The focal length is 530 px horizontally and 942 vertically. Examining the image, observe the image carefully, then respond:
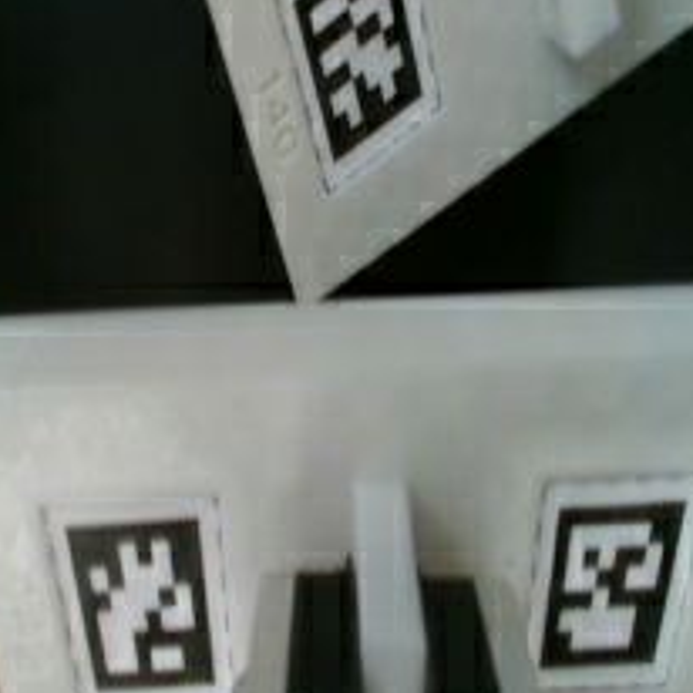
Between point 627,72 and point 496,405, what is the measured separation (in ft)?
0.15

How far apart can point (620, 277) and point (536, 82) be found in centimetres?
4.1

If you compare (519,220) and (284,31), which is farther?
(519,220)

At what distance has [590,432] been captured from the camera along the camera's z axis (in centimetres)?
10.3

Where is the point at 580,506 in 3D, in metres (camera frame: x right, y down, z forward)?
(0.047, 0.018, 0.107)

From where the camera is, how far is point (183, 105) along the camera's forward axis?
0.12 meters

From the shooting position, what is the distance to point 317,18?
105mm

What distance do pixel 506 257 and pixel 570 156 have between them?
1.9cm

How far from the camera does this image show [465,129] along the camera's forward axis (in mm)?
109

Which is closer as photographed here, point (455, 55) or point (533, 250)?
point (455, 55)

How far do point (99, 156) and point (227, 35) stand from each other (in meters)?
0.04

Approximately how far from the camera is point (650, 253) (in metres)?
0.13

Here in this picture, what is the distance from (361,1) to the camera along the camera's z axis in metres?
0.10

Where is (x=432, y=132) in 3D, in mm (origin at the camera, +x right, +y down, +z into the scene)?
(18, -25, 110)

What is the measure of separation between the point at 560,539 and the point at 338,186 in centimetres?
6.1

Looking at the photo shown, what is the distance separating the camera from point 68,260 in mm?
130

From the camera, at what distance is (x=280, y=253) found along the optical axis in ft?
0.42

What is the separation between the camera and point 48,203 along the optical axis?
127mm

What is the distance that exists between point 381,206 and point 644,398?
55 mm

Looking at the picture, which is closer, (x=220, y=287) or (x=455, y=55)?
(x=455, y=55)

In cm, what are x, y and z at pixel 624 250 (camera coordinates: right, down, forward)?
(6.7, -1.3, 12.8)
